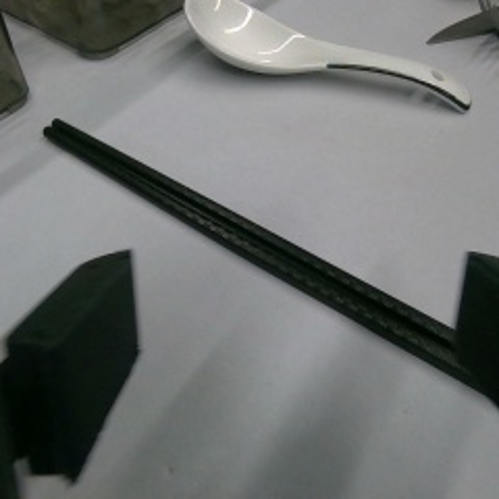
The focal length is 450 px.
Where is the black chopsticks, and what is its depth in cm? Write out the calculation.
Pixel: (233, 223)
Edge pixels: (255, 265), (272, 234)
Size in the image = sqrt((272 - 255)^2 + (265 - 234)^2) = 35 px
Physical size: about 1.2 cm
Depth = focal length * physical size / size in the image = 450 * 1.2 / 35 = 15.4 cm
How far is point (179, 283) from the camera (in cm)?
14.5
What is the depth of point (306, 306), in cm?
14.4
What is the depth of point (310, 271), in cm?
15.0
